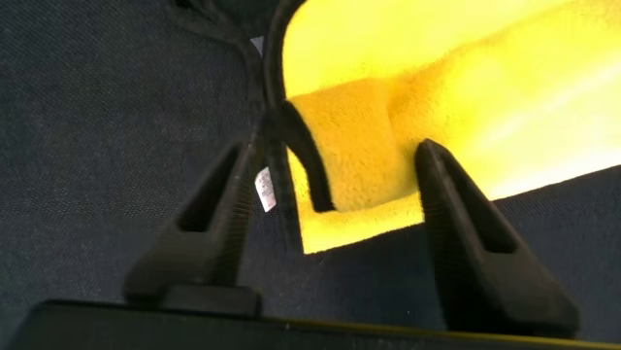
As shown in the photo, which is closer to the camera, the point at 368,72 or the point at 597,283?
the point at 368,72

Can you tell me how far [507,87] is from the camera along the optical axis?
0.542 feet

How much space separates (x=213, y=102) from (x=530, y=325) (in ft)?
0.51

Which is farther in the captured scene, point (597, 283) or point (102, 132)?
point (597, 283)

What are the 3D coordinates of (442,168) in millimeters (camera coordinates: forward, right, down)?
(122, 54, -2)

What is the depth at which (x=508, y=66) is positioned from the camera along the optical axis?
0.544 ft

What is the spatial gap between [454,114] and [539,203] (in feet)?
0.34

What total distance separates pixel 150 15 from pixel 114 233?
0.386ft

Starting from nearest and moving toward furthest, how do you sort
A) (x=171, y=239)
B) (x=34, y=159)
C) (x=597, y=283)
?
1. (x=171, y=239)
2. (x=34, y=159)
3. (x=597, y=283)

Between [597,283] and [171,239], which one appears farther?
[597,283]

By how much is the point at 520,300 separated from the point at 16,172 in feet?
0.72

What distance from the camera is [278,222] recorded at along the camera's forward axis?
186mm

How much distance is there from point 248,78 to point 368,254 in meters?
0.13

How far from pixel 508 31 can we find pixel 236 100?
15.1cm

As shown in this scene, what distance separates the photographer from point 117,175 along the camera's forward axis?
0.17 metres

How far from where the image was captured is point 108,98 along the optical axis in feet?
0.52

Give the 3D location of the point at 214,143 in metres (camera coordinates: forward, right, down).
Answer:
(0.170, -0.048, -0.016)

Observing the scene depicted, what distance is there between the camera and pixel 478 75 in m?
0.17

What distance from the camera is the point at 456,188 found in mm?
113

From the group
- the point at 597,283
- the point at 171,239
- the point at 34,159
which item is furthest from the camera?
the point at 597,283

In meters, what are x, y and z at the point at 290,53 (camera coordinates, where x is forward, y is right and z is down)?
(0.163, -0.007, -0.062)

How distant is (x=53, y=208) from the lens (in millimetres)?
167

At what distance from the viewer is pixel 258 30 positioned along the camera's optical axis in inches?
6.09
